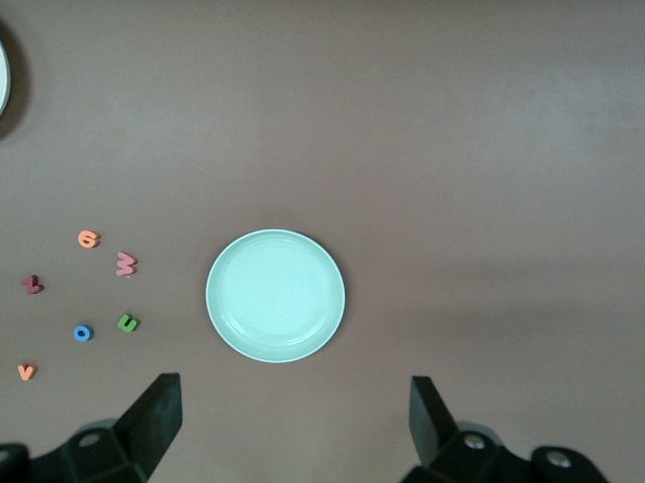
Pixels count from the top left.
Depth-wise, along the approach, the blue plate at x=274, y=284 lies in front of the fingers by 408 mm.
Centering the tool tip on the blue plate at x=274, y=284 calls for a sideways translation of 59 mm left.
